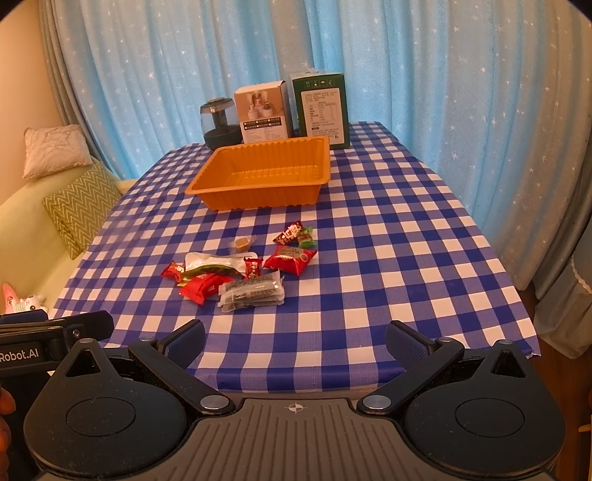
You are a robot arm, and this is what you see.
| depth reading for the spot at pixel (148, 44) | 0.826 metres |
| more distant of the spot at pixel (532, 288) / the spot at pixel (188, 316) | The spot at pixel (532, 288) |
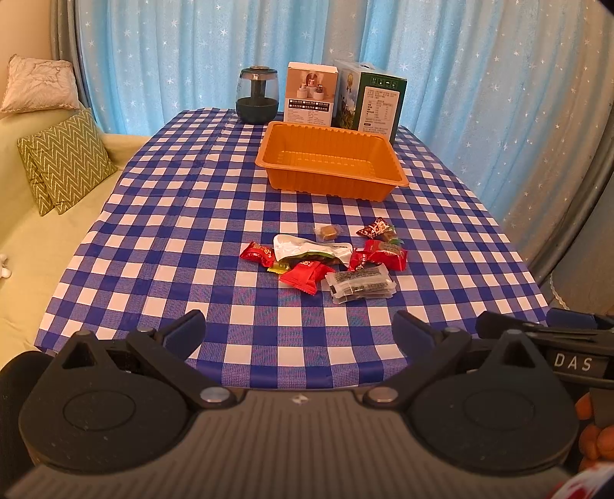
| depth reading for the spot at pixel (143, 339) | 0.081 metres |
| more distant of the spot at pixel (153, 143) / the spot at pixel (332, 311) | The spot at pixel (153, 143) |
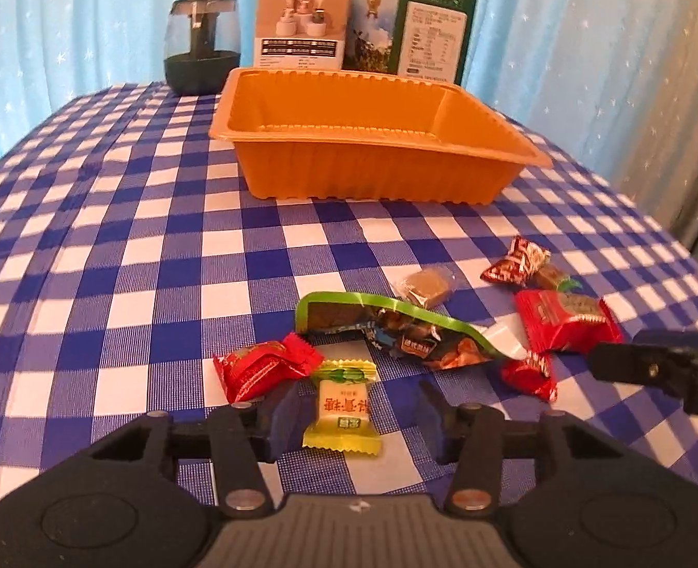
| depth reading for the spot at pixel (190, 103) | 0.485 metres |
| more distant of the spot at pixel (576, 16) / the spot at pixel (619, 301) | The spot at pixel (576, 16) |
